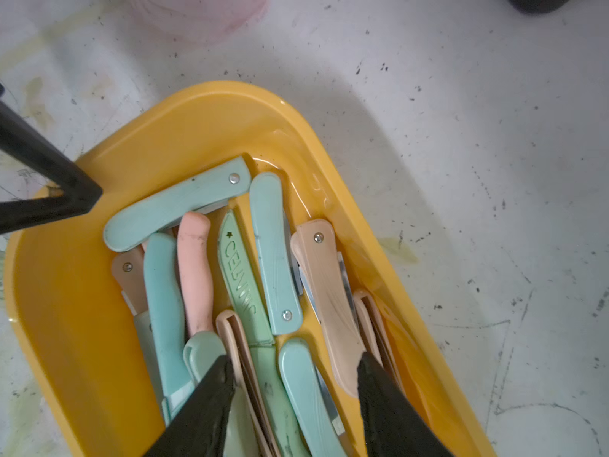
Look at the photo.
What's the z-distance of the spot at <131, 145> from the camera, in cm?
Around 11.4 cm.
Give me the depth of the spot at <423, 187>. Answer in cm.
It's 17.1 cm away.
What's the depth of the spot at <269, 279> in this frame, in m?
I'd say 0.159 m.
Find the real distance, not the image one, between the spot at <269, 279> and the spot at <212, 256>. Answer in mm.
Roughly 40 mm in a straight line.
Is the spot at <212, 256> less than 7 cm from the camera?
No.
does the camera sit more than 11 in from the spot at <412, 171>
No.
